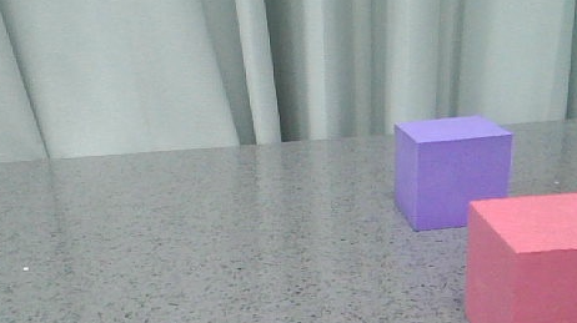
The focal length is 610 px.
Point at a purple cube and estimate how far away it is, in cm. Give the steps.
Location: (452, 160)
Opposite edges: (396, 173), (508, 173)
Span in pixels = 508 − 396 = 112 px
Actual span ≈ 7.5 cm
Distance = focal length × actual span ÷ span in pixels = 610 × 7.5 ÷ 112 = 40.8 cm
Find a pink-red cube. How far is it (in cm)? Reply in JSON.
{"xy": [568, 272], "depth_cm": 23.2}
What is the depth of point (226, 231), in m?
0.425
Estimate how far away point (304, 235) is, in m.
0.409
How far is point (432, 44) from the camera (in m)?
0.622
